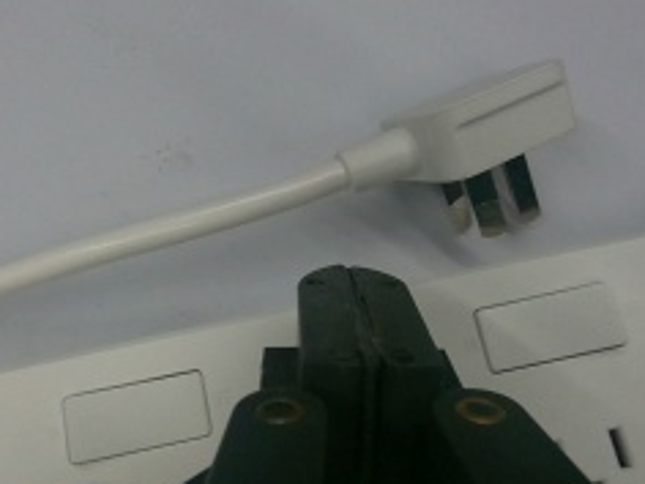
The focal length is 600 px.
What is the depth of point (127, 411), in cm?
12.2
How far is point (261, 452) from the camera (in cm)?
6.4
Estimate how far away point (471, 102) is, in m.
0.122
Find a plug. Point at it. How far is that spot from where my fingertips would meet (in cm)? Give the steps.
Where the fingertips would meet: at (341, 315), depth ~ 11.2 cm
Plug: at (474, 129), depth ~ 12.4 cm
Ahead = object depth - fingertip depth = 12.4 - 11.2 = 1.2 cm
Right of the fingertips ~ 2.9 cm
Down from the fingertips ~ -3.8 cm
Total distance = sqrt(ahead**2 + right**2 + down**2) = sqrt(1.2**2 + 2.9**2 + (-3.8)**2) = 4.9 cm
